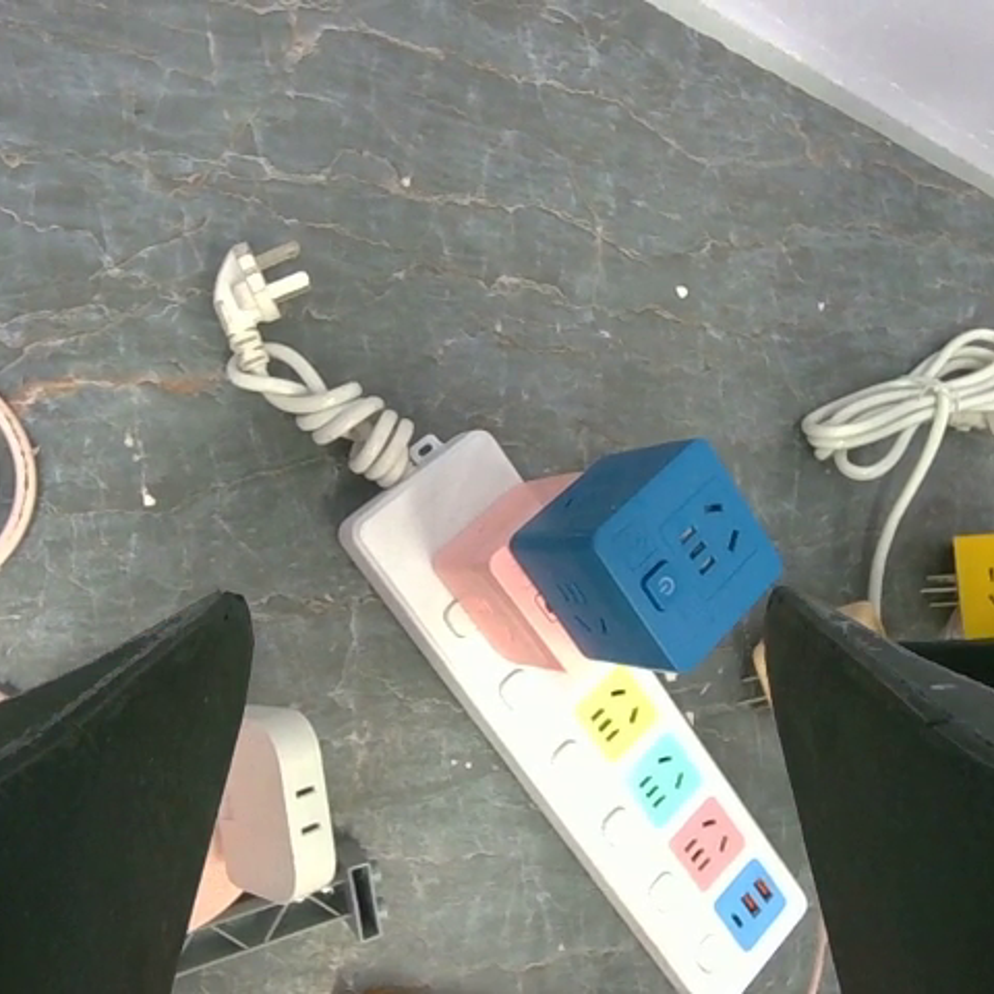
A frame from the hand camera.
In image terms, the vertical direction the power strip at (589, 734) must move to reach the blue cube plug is up.
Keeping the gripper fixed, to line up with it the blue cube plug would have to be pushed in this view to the left.
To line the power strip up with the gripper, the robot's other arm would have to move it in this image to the left.
